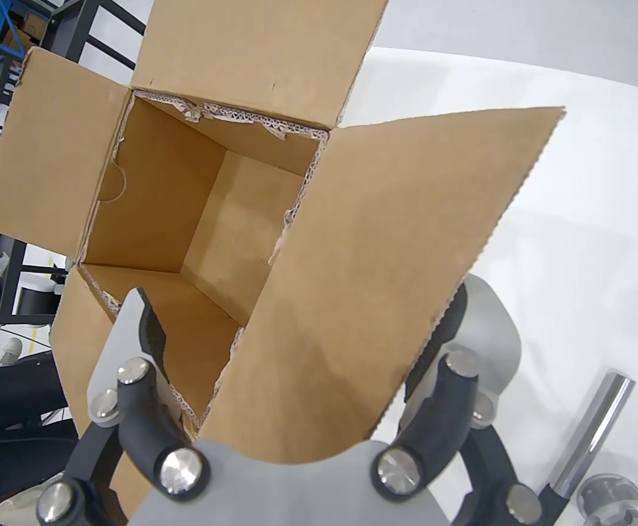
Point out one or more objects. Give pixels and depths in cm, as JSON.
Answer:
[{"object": "metal rod", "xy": [591, 429], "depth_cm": 21.7}]

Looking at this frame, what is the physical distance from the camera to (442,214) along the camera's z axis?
0.362 ft

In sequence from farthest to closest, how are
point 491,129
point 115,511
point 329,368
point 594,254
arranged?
point 594,254, point 329,368, point 491,129, point 115,511

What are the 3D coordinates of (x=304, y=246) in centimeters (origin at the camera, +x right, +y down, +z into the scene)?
(-0.9, -0.7, 16.4)

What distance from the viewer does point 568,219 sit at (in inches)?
9.43

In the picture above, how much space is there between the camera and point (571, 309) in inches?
9.20

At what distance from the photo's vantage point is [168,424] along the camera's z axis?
2.78 inches

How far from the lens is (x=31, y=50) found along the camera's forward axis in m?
0.27

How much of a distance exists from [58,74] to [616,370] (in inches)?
23.26

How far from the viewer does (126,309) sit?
3.92 inches

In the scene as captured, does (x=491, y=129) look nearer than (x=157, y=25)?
Yes

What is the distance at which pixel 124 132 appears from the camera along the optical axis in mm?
323

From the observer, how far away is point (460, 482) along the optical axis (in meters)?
0.26

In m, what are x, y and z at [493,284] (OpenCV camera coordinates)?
(0.153, 0.021, 0.264)

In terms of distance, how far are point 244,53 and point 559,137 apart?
0.27 m

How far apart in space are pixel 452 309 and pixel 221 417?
0.16 meters

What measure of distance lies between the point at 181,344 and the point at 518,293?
326 millimetres

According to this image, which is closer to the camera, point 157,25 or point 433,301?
point 433,301
